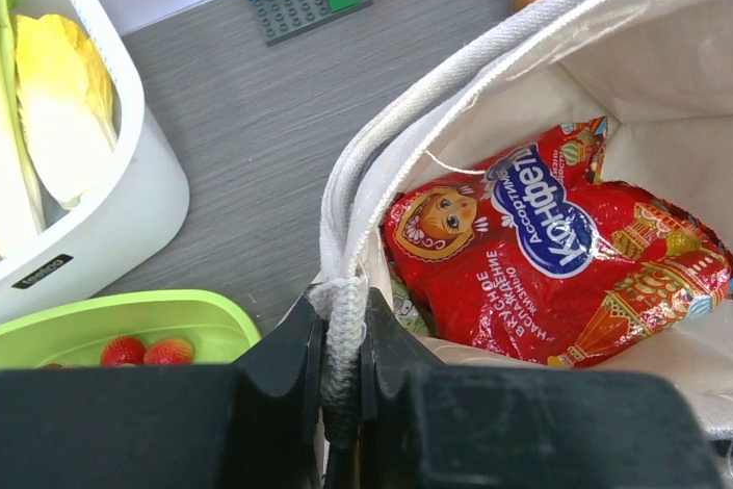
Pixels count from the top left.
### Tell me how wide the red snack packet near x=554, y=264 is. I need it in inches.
I'd put it at 7.2 inches.

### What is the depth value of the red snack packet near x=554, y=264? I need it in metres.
Maybe 0.314 metres.

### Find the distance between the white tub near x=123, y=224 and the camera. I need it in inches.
Looks like 14.4 inches.

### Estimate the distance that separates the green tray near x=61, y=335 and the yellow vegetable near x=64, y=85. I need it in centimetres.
Roughly 23.7 centimetres in a straight line.

